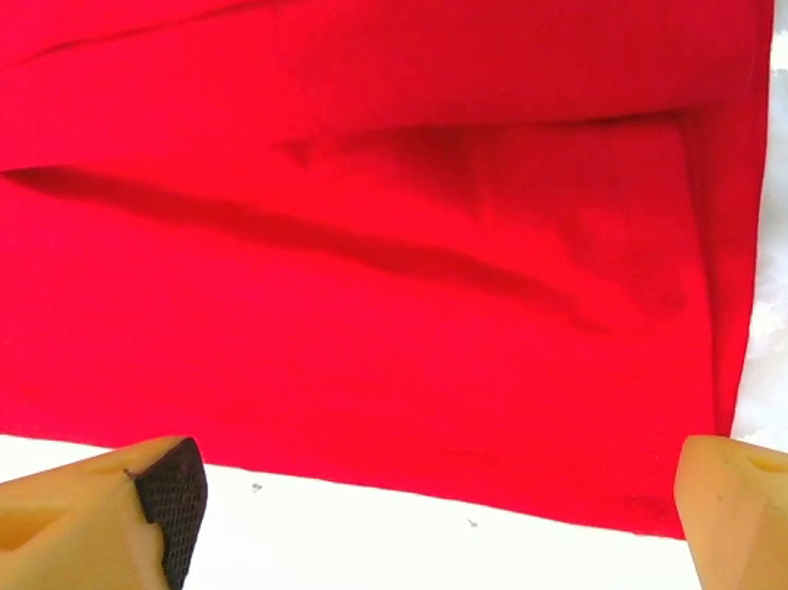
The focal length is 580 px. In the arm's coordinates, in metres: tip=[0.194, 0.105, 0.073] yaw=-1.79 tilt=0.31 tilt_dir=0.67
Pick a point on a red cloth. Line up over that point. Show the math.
Red cloth: pixel (407, 300)
Where the gripper would land: (493, 325)
Error right in the image: about -0.024 m
Error up in the image: about 0.005 m
Image right, in the arm's axes = (cos(yaw), sin(yaw)) = (cos(-1.79), sin(-1.79)) = (-0.217, -0.976)
Image up, in the arm's axes = (-sin(yaw), cos(yaw)) = (0.976, -0.217)
Move = error right * image right + error up * image up = -0.024 * (-0.217, -0.976) + 0.005 * (0.976, -0.217) = (0.010, 0.022) m
Target = tip + move = (0.194, 0.105) + (0.010, 0.022) = (0.204, 0.127) m
Distance to move = sqrt(0.010^2 + 0.022^2) = 0.024 m
Already lined up (within 0.02 m)? 0.024 >= 0.02, so no
